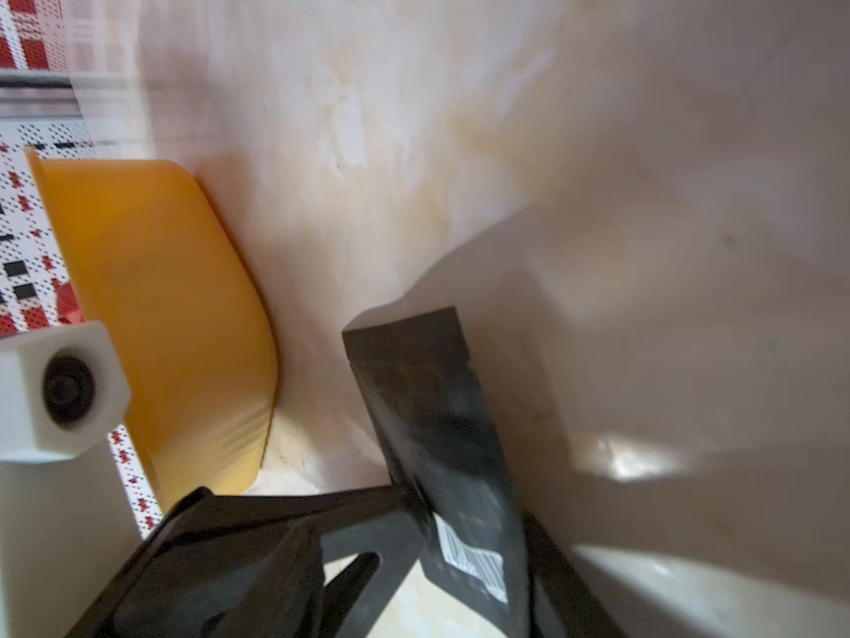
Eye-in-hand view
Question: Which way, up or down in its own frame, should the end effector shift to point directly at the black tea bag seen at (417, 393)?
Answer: Move the gripper up.

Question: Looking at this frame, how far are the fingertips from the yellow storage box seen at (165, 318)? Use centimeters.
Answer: Distance is 12.9 centimeters.

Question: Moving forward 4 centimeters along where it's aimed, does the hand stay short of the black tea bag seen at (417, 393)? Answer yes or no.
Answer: no

